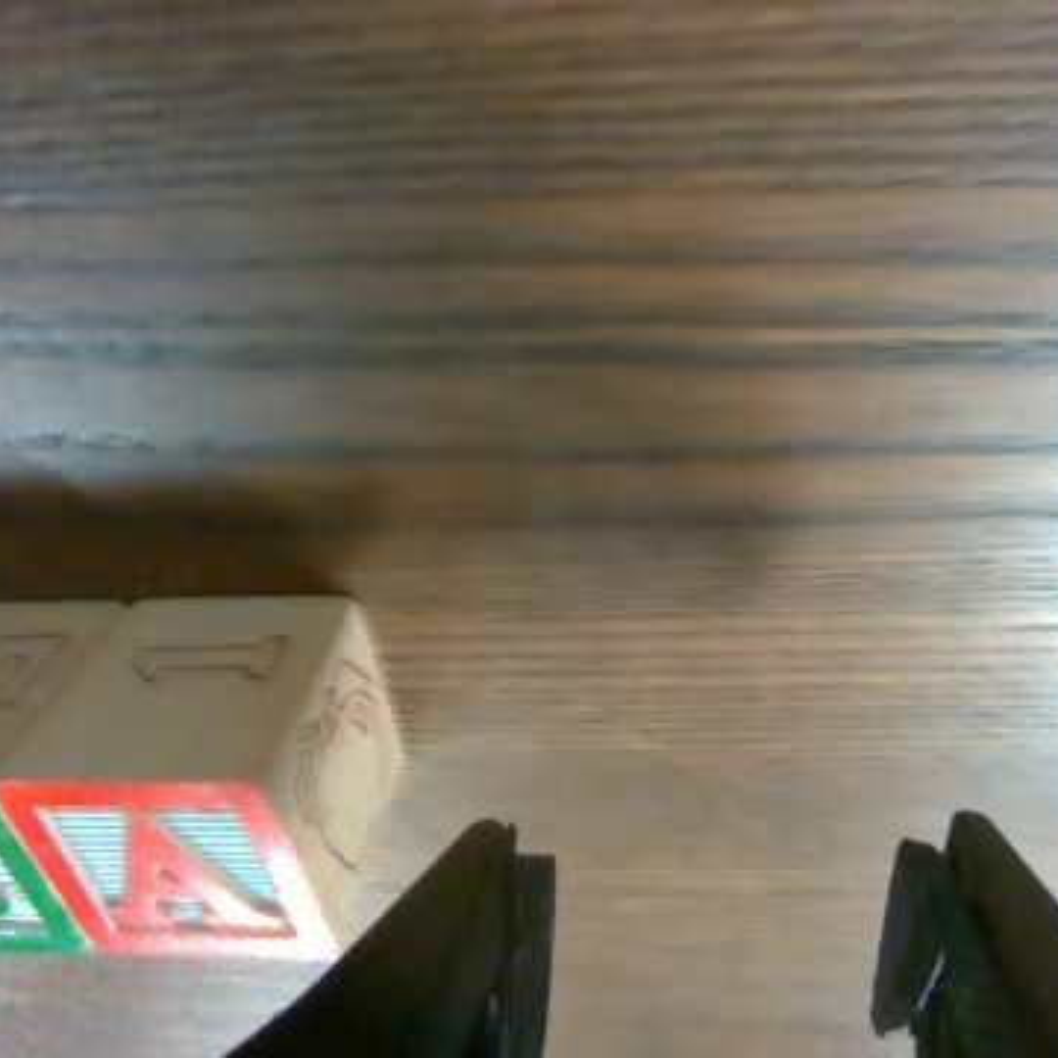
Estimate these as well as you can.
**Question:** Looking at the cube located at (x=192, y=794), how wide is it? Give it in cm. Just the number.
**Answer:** 4.3

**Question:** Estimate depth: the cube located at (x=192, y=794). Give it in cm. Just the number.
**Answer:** 9.7

